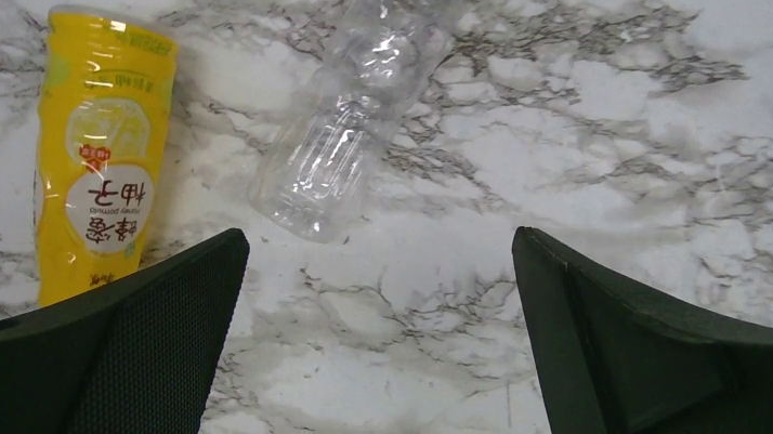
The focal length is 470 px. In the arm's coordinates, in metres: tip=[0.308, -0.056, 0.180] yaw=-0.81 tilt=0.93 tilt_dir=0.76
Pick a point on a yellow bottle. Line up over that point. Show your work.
Yellow bottle: pixel (112, 57)
Going straight down, the gripper lands at: (388, 221)
Offset right in the image ≈ -0.149 m
Offset up in the image ≈ 0.091 m
Image right, in the arm's axes = (cos(yaw), sin(yaw)) = (cos(-0.81), sin(-0.81)) = (0.689, -0.724)
Image up, in the arm's axes = (-sin(yaw), cos(yaw)) = (0.724, 0.689)
Move = offset right × image right + offset up × image up = -0.149 × (0.689, -0.724) + 0.091 × (0.724, 0.689) = (-0.037, 0.171) m
New position = tip + move = (0.308, -0.056) + (-0.037, 0.171) = (0.271, 0.115) m
Distance to move = √((-0.037)² + 0.171²) = 0.175 m
Already lined up (within 0.02 m)? 0.175 ≥ 0.02, so no
